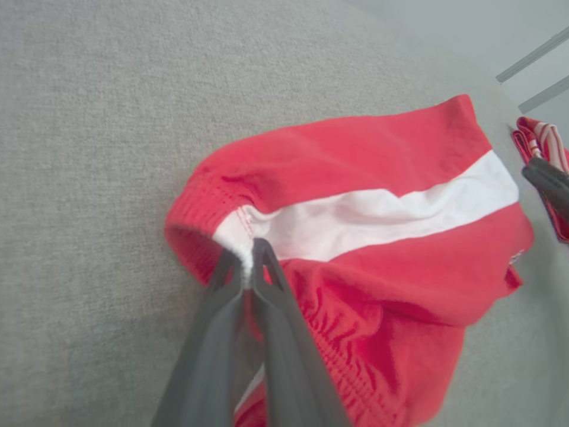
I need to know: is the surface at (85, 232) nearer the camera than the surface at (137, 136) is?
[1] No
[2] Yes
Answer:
2
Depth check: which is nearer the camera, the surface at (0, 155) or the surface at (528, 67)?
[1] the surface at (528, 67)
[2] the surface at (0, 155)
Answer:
2
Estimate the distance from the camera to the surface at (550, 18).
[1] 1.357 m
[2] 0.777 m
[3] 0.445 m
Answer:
2
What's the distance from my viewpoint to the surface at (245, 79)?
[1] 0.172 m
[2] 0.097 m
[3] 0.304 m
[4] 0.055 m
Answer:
1
